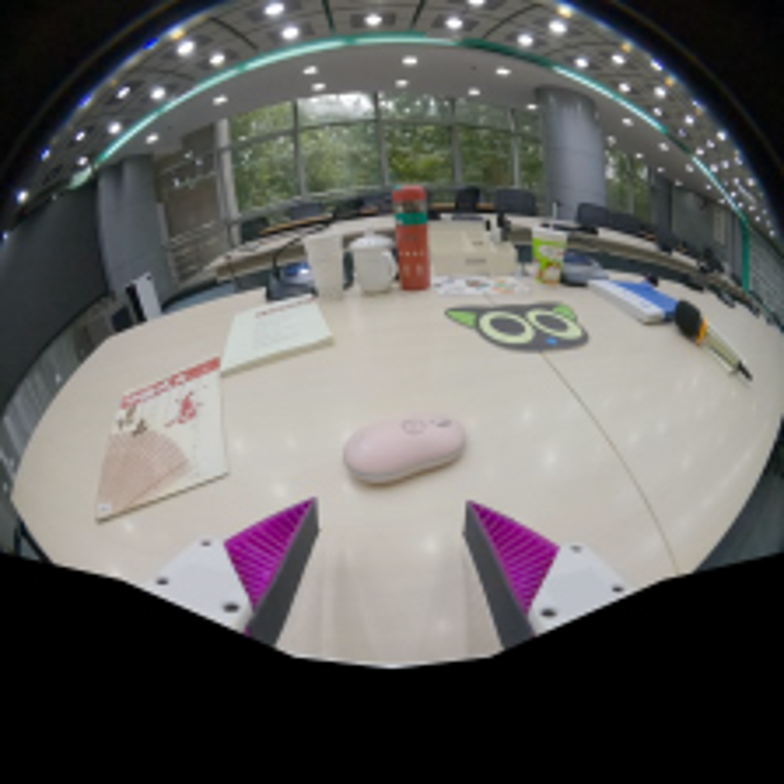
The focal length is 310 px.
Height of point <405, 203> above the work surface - 18.3 centimeters
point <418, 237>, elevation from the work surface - 11.3 centimeters
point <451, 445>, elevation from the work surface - 1.8 centimeters
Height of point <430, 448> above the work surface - 2.1 centimeters
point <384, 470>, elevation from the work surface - 1.8 centimeters
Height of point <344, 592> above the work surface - 0.0 centimeters
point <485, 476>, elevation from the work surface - 0.0 centimeters
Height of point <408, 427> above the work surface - 2.8 centimeters
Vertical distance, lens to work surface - 20.7 centimeters
